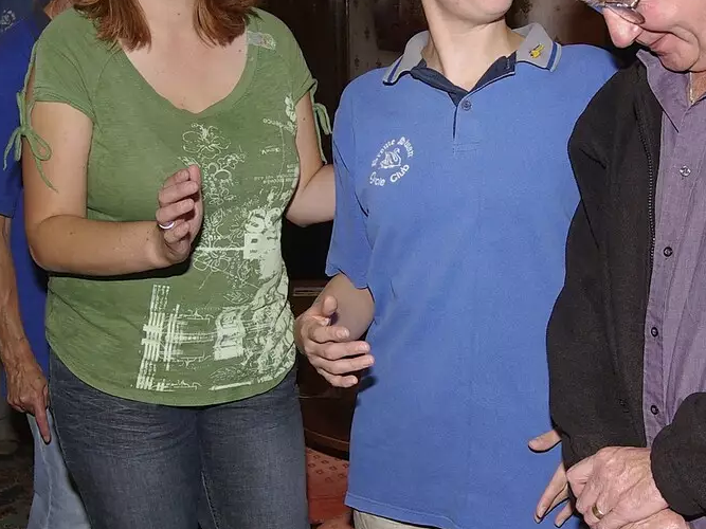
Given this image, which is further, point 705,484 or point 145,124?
point 145,124

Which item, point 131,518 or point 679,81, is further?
point 131,518

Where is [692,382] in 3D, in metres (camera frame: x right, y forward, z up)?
(0.40, 1.36, -0.14)

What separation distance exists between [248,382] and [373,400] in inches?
8.7

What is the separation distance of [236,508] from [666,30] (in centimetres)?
109

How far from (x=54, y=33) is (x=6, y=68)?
64cm

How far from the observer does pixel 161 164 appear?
6.08 ft

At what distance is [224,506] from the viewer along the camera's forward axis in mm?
2006

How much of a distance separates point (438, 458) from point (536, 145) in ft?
1.60

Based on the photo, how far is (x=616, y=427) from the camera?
1.46 metres

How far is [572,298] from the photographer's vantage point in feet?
5.14

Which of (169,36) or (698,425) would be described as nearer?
(698,425)

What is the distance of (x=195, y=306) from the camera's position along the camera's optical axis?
1.90m

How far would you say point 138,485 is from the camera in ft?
6.21

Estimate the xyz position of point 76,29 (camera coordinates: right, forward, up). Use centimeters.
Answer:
(-42, 189, 36)

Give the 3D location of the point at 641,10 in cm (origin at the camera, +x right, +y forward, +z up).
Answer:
(33, 134, 29)

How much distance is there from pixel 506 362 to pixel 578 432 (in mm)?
249

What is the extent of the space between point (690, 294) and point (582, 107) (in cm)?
43

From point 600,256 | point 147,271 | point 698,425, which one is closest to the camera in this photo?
point 698,425

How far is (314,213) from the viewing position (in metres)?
2.04

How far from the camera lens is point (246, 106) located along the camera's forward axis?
1936 millimetres

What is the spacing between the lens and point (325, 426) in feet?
7.75

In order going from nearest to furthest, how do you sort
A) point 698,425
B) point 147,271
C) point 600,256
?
point 698,425
point 600,256
point 147,271
